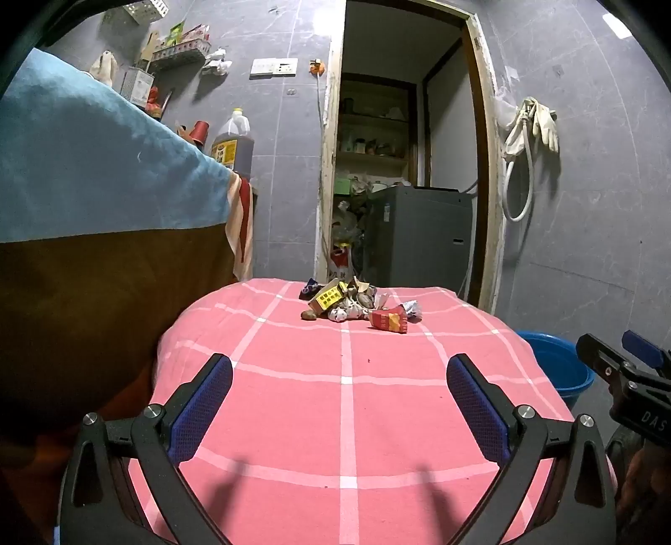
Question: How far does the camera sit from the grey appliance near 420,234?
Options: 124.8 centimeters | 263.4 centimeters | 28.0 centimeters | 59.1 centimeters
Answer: 124.8 centimeters

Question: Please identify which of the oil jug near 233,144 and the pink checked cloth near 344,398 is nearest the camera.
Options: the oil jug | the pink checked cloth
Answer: the pink checked cloth

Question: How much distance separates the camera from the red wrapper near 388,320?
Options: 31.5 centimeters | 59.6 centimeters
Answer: 31.5 centimeters

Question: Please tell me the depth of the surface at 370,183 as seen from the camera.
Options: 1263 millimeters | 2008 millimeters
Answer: 2008 millimeters

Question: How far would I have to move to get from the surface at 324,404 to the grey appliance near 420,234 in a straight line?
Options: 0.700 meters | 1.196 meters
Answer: 1.196 meters

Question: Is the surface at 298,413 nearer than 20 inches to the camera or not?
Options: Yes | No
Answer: Yes

